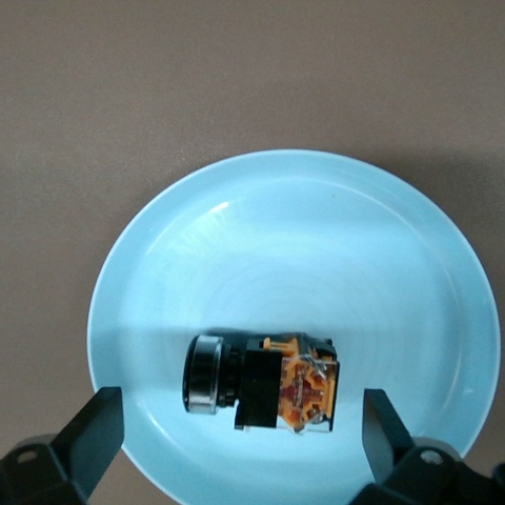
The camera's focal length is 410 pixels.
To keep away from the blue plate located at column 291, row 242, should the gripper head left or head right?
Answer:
Left.
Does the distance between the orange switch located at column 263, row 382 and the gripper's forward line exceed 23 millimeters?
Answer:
No.
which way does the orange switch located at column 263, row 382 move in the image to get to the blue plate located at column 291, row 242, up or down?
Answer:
Up.
